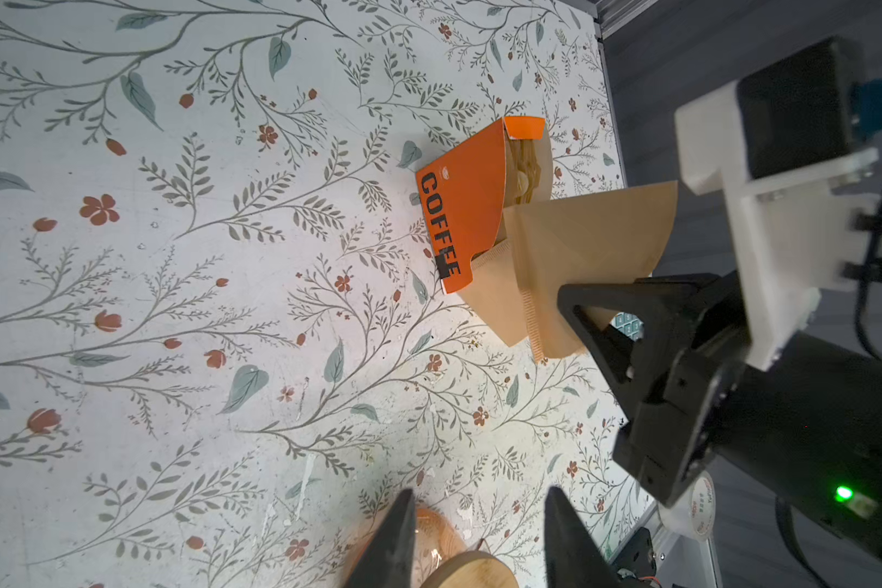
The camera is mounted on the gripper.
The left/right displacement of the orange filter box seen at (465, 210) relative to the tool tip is 7 millimeters left.
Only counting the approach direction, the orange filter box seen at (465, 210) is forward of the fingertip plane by 246 millimeters.
